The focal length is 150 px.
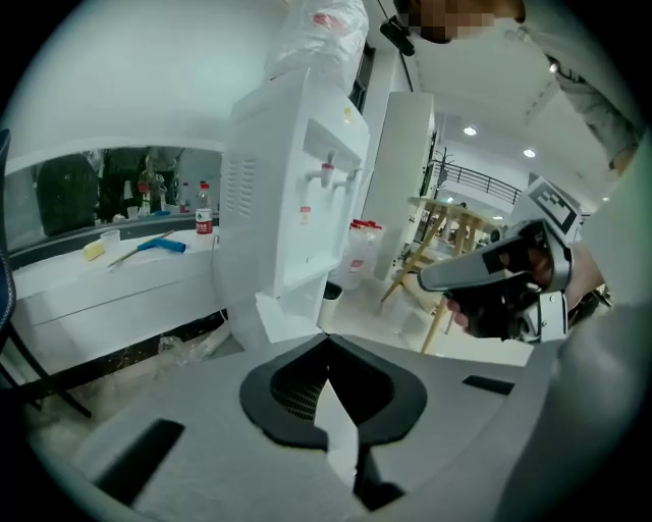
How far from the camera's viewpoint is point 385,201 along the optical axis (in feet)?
4.213

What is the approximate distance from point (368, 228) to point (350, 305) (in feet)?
1.934

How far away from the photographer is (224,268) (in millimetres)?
417

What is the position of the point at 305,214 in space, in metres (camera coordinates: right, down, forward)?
(-0.042, -0.098, 0.337)

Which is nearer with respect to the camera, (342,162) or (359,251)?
(342,162)

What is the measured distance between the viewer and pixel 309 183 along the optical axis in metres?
0.311

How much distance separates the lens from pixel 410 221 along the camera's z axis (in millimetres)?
1335

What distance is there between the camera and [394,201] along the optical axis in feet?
4.082

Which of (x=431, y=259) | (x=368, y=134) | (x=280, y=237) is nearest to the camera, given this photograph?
(x=280, y=237)

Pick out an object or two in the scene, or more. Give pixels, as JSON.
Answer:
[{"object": "white counter", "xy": [122, 274]}]

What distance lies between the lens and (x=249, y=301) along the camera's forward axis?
0.372 m

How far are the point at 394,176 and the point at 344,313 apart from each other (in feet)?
3.909

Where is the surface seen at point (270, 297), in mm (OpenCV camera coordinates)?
(-112, 82, 309)

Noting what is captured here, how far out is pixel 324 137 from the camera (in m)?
0.262

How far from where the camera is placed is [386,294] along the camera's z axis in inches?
41.66

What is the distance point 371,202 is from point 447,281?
1.394 metres

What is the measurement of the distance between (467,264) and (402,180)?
1.372 meters

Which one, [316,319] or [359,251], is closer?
[316,319]
